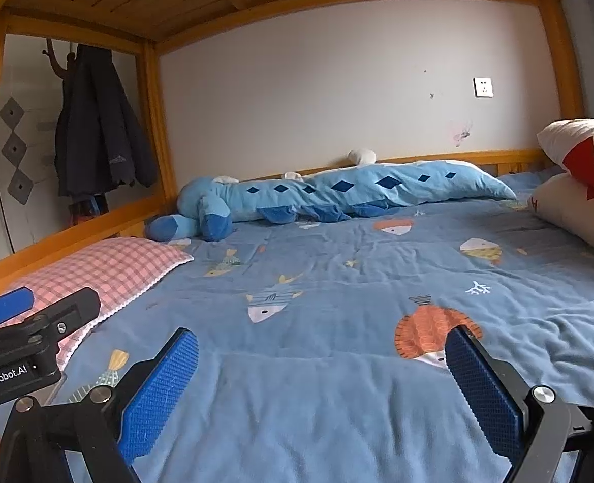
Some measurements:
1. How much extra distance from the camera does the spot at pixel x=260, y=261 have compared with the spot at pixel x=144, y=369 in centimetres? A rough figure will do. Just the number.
82
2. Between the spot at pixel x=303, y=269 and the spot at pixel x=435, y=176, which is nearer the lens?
spot at pixel x=303, y=269
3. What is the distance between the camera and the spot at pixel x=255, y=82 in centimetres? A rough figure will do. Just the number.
129
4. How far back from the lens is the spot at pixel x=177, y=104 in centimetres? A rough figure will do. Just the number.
139
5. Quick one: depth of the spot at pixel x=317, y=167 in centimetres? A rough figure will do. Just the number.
135
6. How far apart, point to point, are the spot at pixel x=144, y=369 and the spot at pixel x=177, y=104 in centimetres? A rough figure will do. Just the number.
159
